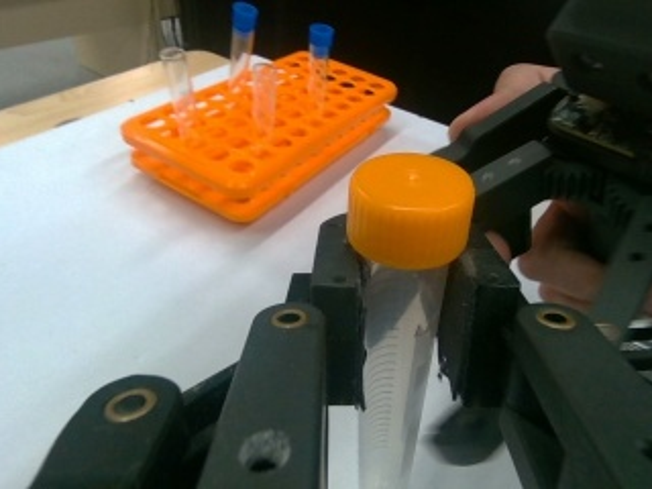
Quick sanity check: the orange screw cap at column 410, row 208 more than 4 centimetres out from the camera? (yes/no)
Yes.
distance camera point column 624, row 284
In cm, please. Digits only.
10.9
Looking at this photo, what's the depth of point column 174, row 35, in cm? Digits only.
172.4
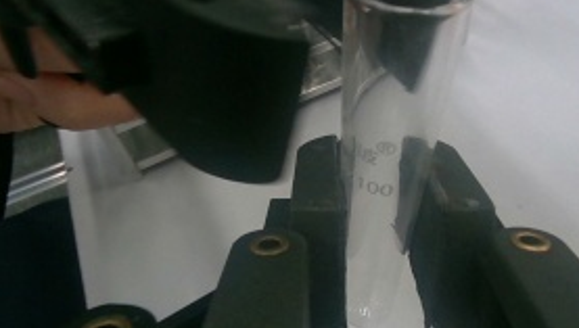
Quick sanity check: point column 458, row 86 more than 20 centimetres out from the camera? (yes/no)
Yes.
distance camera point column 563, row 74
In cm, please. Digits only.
28.0
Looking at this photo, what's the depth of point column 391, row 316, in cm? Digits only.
19.5
